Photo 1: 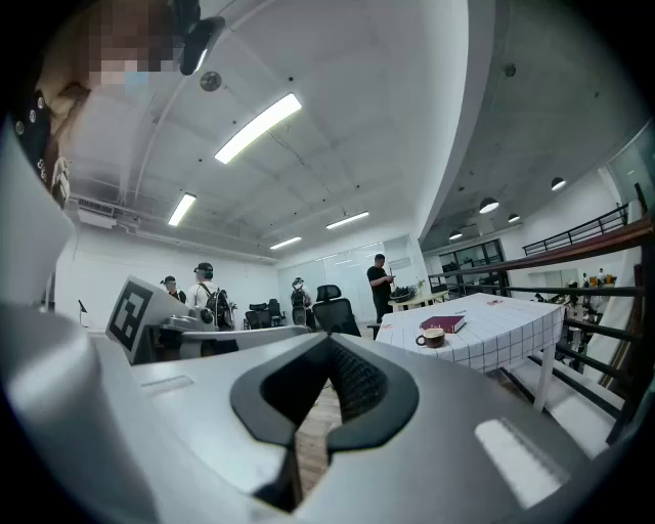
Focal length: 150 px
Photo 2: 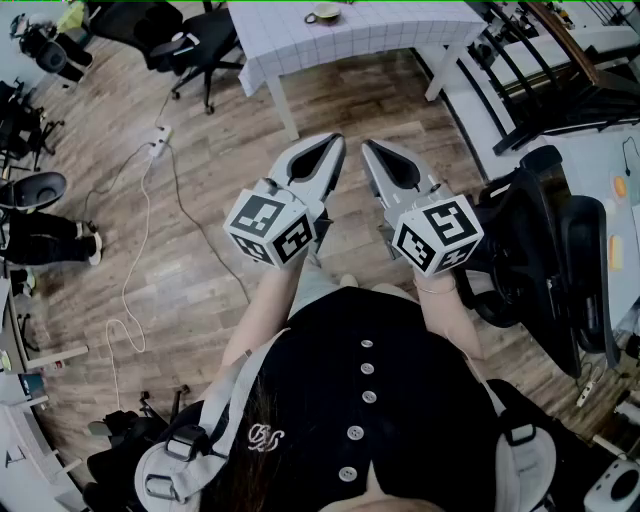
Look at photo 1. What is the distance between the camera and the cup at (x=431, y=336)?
Approx. 0.56 m
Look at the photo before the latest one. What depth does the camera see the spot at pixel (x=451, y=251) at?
Approx. 5.32 m
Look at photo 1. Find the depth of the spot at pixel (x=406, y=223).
Approx. 4.42 m
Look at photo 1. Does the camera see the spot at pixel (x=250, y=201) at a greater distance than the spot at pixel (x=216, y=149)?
Yep
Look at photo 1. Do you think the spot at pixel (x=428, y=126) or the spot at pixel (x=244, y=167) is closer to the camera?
The spot at pixel (x=428, y=126)
